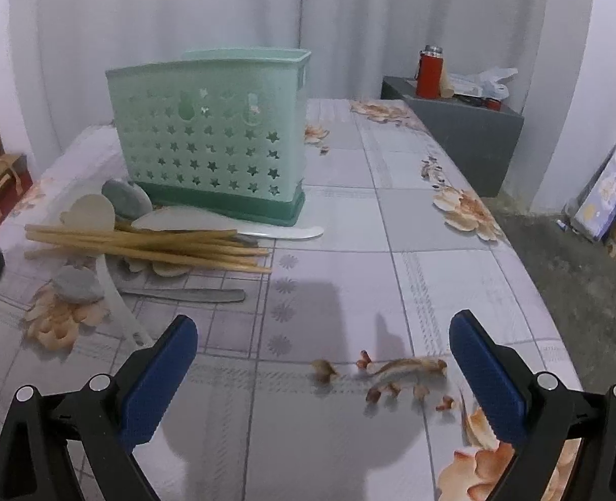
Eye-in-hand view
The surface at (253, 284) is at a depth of 8.7 inches.
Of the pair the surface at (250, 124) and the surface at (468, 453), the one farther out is the surface at (250, 124).
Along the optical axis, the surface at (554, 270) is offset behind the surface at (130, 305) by 26.7 inches.
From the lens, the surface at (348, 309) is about 8.2 inches away.
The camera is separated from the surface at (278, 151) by 8.9 inches.
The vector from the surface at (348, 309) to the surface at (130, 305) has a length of 6.2 inches.
